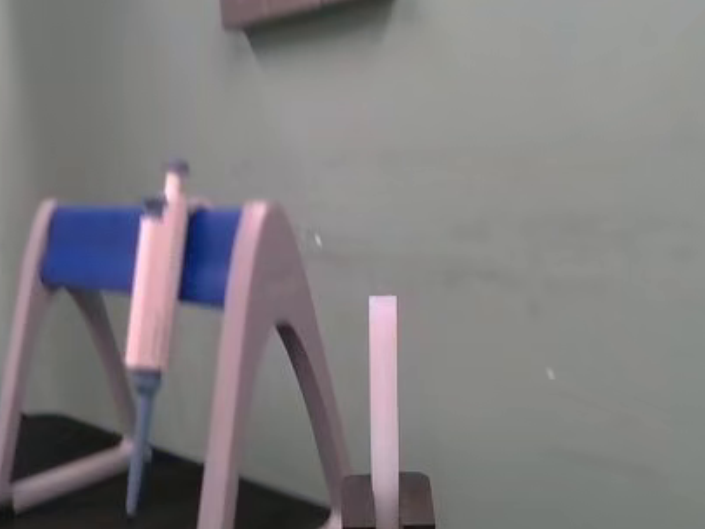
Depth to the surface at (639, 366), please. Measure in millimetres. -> 680 millimetres
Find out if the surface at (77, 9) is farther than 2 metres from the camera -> no
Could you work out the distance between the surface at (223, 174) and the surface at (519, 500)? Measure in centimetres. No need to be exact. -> 58 centimetres
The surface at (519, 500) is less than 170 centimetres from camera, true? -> yes
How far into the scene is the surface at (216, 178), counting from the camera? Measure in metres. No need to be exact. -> 1.00 metres
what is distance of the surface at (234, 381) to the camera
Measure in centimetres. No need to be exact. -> 43 centimetres
